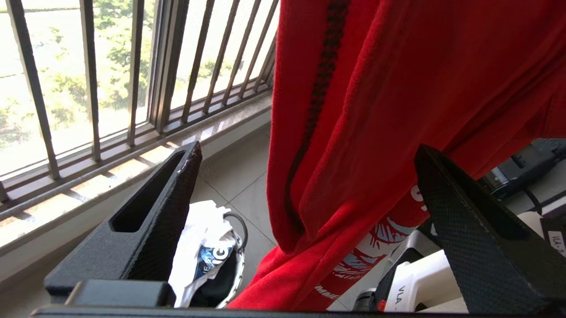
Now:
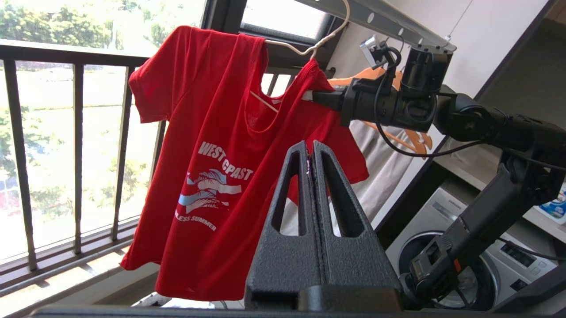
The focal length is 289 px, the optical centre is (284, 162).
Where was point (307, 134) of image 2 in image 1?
out of view
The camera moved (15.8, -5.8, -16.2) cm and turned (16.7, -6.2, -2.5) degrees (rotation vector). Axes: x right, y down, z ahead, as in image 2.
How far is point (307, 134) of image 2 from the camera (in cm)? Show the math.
In image 1: out of view, so can't triangulate
Estimated depth ≈ 51.0 cm
